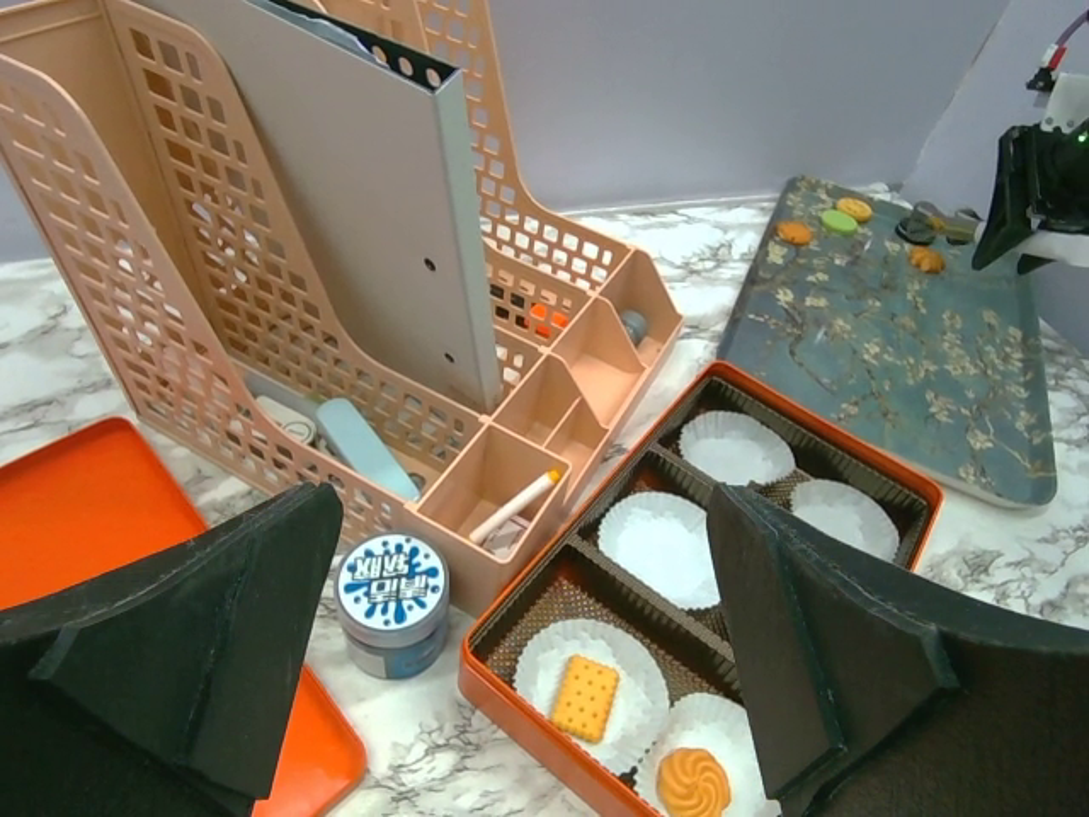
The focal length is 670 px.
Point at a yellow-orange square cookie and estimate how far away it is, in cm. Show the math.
Pixel: (587, 688)
Edges: (560, 691), (612, 707)
Span in pixels = sqrt((612 - 560)**2 + (707 - 691)**2) = 54 px
Actual span ~ 3.3 cm
Depth = focal length * actual span / span in pixels = 670 * 3.3 / 54 = 40.9 cm
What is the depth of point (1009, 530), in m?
0.546
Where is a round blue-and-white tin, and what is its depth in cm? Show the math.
Pixel: (395, 577)
Edges: (392, 533), (392, 678)
Span in pixels = 678 - 533 = 145 px
Actual span ~ 8.7 cm
Depth = focal length * actual span / span in pixels = 670 * 8.7 / 145 = 40.2 cm
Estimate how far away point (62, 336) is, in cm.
54.0
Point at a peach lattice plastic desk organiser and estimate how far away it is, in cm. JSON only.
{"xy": [133, 157], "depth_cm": 40.3}
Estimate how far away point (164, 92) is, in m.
0.376
